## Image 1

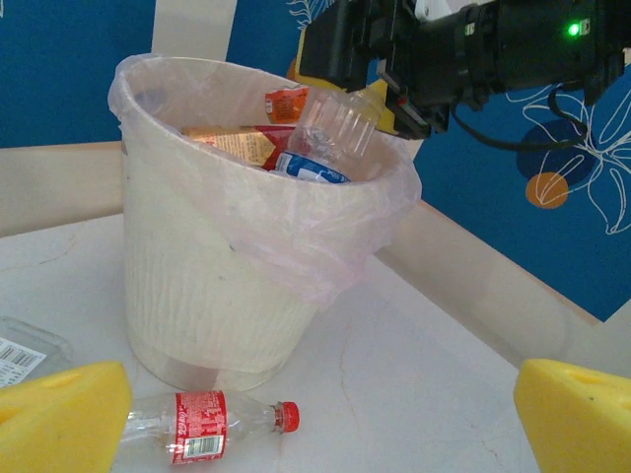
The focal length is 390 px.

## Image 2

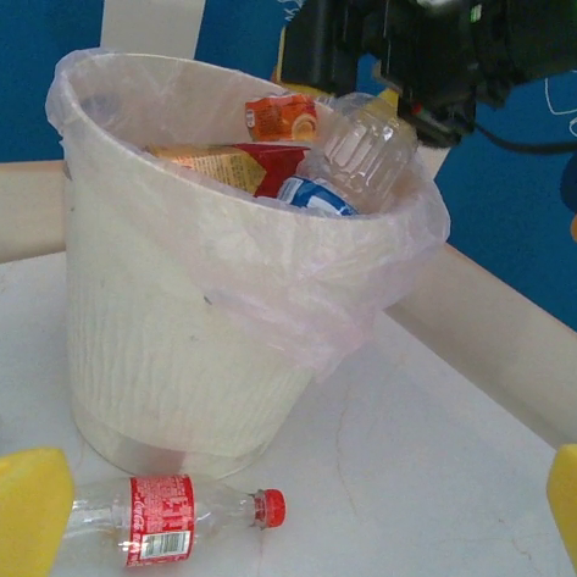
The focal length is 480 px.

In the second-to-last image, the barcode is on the left.
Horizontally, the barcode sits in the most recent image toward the left.
